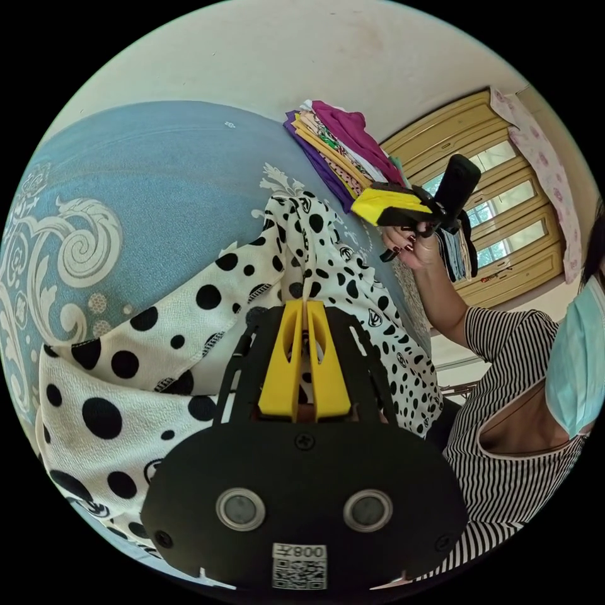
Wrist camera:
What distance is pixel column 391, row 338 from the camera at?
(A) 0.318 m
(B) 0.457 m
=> (A) 0.318 m
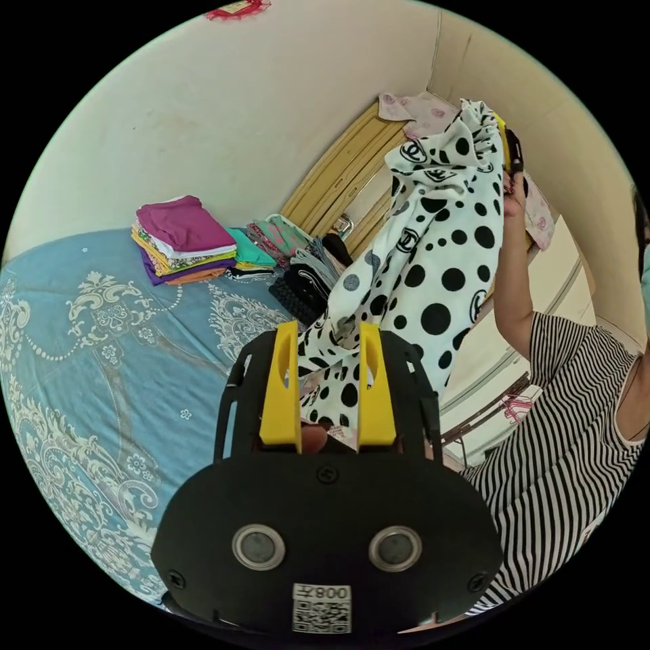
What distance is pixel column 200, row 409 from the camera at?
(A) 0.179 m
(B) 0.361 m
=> (B) 0.361 m
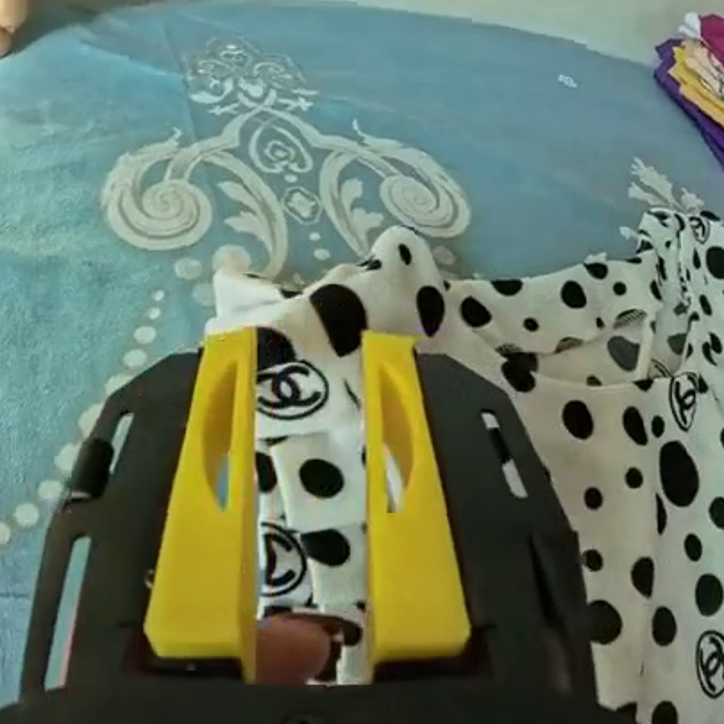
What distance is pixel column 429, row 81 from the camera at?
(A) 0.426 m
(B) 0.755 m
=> (A) 0.426 m
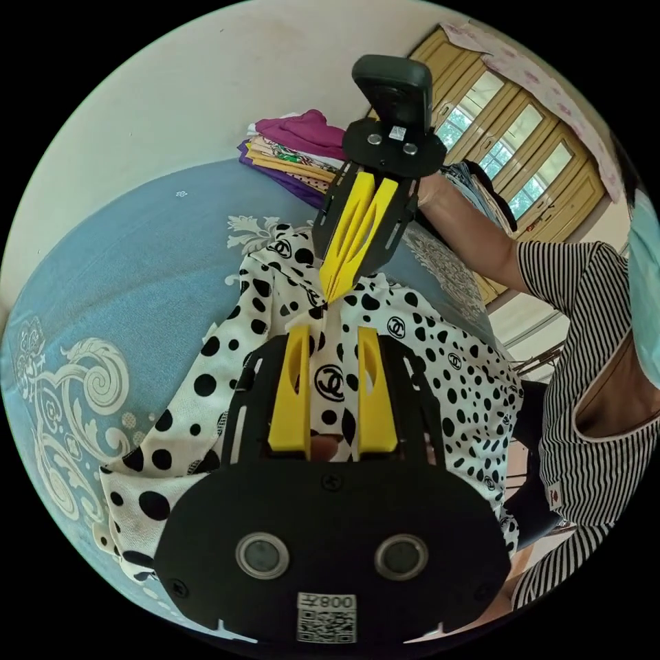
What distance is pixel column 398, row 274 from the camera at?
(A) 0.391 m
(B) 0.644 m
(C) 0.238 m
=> (A) 0.391 m
